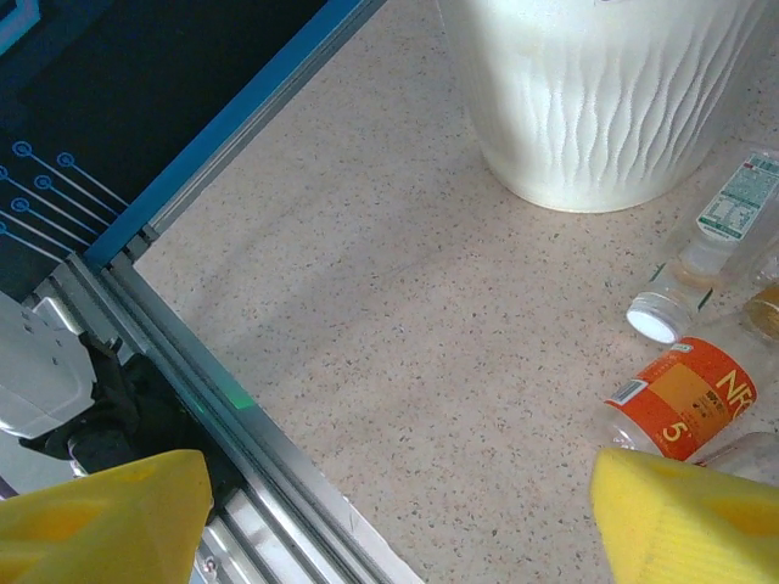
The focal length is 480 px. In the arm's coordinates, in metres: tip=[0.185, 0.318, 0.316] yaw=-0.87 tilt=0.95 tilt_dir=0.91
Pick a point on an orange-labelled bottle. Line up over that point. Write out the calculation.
Orange-labelled bottle: at (682, 403)
Where the gripper would land: (511, 518)
Error right in the picture ≈ 0.116 m
Error up in the picture ≈ 0.063 m
Picture right, in the arm's axes = (cos(yaw), sin(yaw)) = (cos(-0.87), sin(-0.87)) = (0.645, -0.764)
Picture up, in the arm's axes = (-sin(yaw), cos(yaw)) = (0.764, 0.645)
Move = error right * picture right + error up * picture up = 0.116 * (0.645, -0.764) + 0.063 * (0.764, 0.645) = (0.123, -0.048) m
New position = tip + move = (0.185, 0.318) + (0.123, -0.048) = (0.308, 0.270) m
Distance to move = sqrt(0.123^2 + (-0.048)^2) = 0.132 m
Lined up before moving (within 0.02 m)? 0.132 >= 0.02, so no
